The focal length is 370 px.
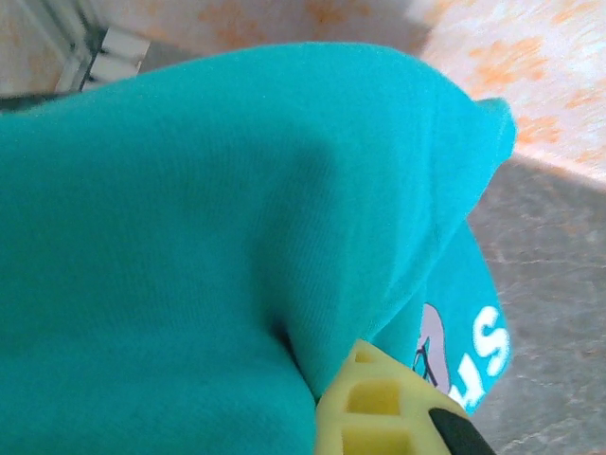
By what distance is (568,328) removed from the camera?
0.354m

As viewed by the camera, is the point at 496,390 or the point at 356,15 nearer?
the point at 356,15

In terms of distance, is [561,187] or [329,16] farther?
[561,187]

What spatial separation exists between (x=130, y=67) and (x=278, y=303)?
0.352 meters

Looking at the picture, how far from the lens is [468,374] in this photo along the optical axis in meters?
0.169

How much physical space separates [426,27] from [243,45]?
15.7cm

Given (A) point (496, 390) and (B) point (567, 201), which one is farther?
(B) point (567, 201)

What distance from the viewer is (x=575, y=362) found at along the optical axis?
349 millimetres

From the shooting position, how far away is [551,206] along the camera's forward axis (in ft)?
1.235

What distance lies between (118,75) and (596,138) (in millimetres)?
436

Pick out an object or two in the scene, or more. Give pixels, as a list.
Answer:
- teal t-shirt [218,238]

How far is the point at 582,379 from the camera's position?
34.7cm

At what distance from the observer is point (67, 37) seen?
33.4 cm

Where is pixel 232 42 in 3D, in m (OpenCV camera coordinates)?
(-0.059, -0.166, 0.331)

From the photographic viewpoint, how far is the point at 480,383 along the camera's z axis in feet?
0.565

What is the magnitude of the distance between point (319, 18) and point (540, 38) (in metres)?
0.154

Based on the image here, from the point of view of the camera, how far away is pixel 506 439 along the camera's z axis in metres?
0.325

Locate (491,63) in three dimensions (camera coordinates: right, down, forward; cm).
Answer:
(14.7, -12.5, 28.1)
